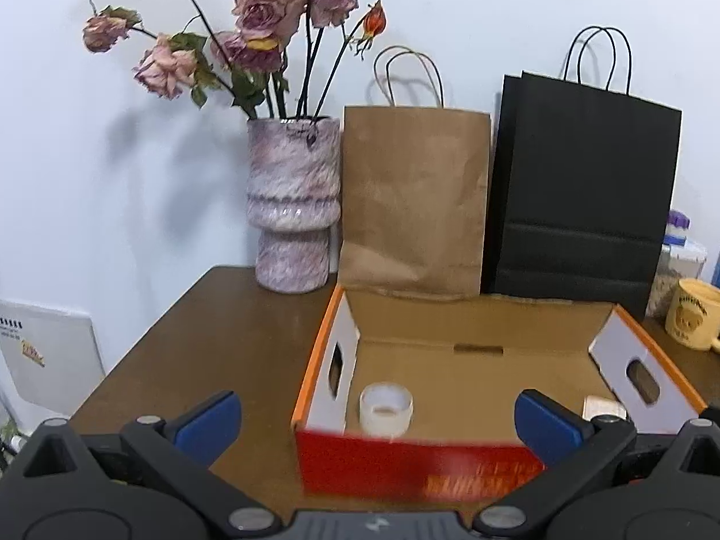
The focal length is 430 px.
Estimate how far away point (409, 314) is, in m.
0.468
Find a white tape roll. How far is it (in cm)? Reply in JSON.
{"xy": [386, 406], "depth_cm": 36.9}
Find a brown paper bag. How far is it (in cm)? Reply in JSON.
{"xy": [414, 164], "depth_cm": 56.3}
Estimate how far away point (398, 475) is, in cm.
26.6
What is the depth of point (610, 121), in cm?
47.4
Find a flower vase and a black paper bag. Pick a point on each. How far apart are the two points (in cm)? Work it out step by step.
Flower vase: pixel (293, 185), depth ≈ 51.9 cm
Black paper bag: pixel (583, 159), depth ≈ 49.7 cm
Gap in the image plane ≈ 37.5 cm
Depth gap = 51.9 − 49.7 = 2.2 cm
Total distance = √(gap in the image plane² + depth gap²) = √(37.5² + 2.2²) = 37.6 cm
